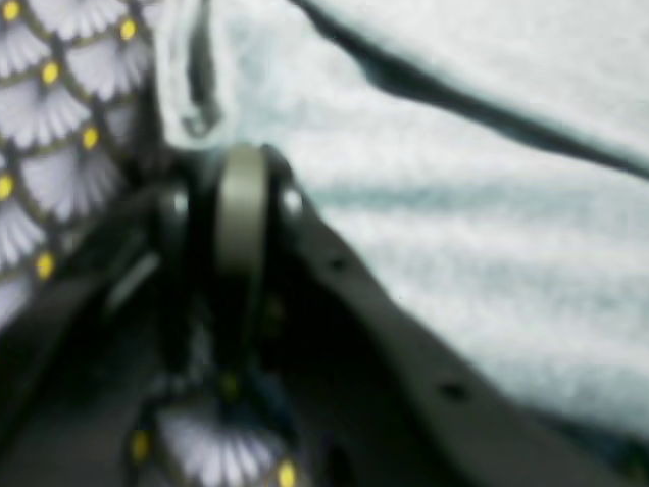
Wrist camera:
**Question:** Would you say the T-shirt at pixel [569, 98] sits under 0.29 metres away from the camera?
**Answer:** yes

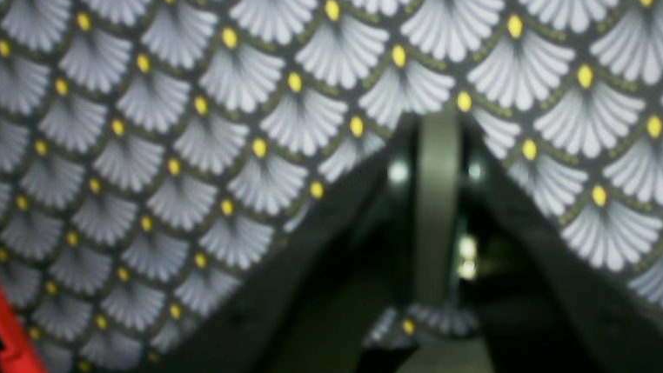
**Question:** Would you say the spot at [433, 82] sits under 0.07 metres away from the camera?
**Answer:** no

